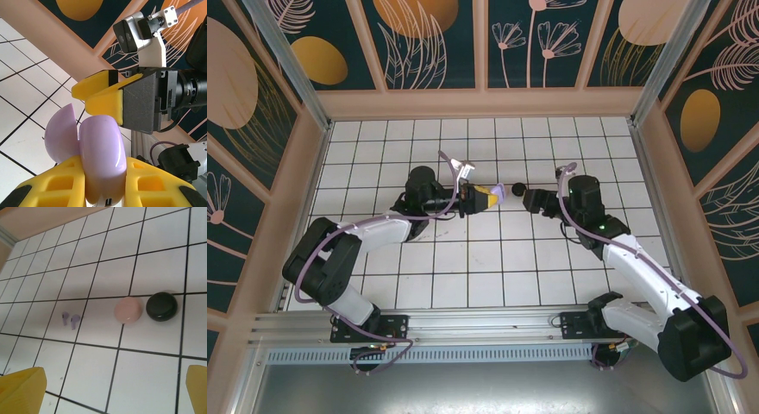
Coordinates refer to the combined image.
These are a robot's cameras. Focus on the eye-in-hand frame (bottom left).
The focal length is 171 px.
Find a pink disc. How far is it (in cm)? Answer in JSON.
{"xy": [128, 309], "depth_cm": 28.9}
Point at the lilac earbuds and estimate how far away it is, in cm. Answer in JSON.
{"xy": [75, 320], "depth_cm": 35.9}
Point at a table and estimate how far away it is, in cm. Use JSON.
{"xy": [155, 246], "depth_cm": 34.5}
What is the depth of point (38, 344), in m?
0.395
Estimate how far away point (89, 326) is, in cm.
34.2
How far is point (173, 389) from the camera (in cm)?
22.6
